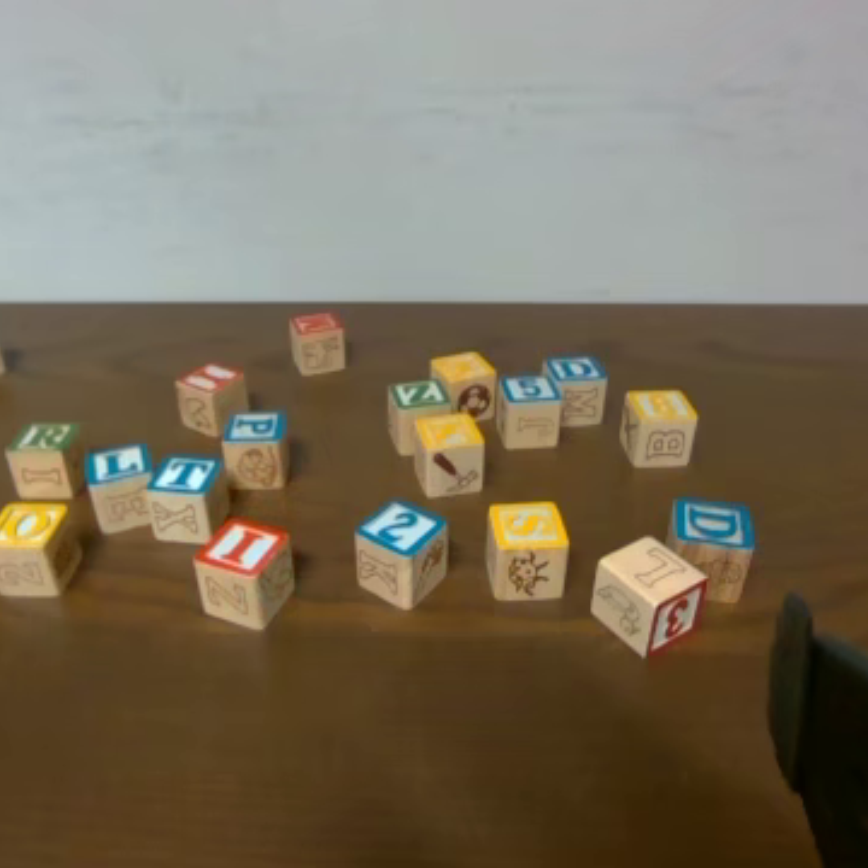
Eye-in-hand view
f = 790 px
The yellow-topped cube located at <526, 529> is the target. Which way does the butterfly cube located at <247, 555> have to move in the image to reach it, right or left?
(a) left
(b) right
(b)
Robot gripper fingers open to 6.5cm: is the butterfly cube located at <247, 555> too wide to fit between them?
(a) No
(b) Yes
(a)
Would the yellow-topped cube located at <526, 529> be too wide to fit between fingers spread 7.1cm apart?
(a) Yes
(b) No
(b)
